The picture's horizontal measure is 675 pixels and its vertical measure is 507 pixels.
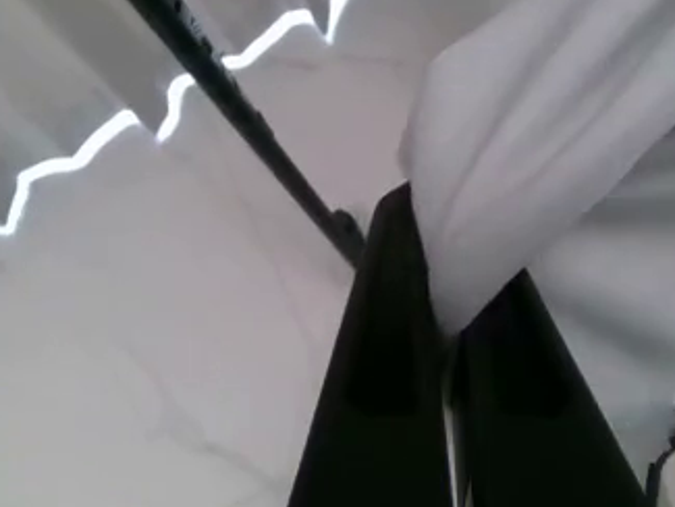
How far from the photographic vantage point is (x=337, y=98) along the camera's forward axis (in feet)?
4.369

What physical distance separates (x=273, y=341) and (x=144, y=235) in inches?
14.44

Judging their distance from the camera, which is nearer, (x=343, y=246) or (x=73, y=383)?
(x=343, y=246)

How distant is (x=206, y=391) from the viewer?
1140 millimetres

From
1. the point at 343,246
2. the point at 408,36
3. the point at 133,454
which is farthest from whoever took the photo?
the point at 408,36

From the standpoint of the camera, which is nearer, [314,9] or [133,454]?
[133,454]

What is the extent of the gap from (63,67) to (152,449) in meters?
0.744

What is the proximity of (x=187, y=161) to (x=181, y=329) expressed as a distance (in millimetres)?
362

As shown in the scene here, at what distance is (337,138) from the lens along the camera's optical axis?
129.3 centimetres

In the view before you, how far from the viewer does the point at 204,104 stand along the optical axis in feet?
4.683

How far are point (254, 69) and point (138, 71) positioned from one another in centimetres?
23.7

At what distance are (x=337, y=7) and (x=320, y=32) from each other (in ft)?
0.222

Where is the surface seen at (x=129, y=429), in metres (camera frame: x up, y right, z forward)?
(-0.291, -0.344, 1.149)

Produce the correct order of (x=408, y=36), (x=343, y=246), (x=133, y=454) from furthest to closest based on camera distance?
1. (x=408, y=36)
2. (x=133, y=454)
3. (x=343, y=246)

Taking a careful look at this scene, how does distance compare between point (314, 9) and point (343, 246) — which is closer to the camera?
point (343, 246)

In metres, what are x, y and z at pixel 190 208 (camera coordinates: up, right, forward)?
(0.088, -0.284, 1.321)

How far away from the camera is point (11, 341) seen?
4.278 feet

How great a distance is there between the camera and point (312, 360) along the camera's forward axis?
1108 millimetres

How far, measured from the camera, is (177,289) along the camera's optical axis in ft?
4.089

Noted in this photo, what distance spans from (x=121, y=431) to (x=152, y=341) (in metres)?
0.156

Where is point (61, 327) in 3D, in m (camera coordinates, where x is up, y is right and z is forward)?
(-0.136, -0.513, 1.286)

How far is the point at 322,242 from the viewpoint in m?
1.200

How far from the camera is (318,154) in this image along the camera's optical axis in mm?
1289
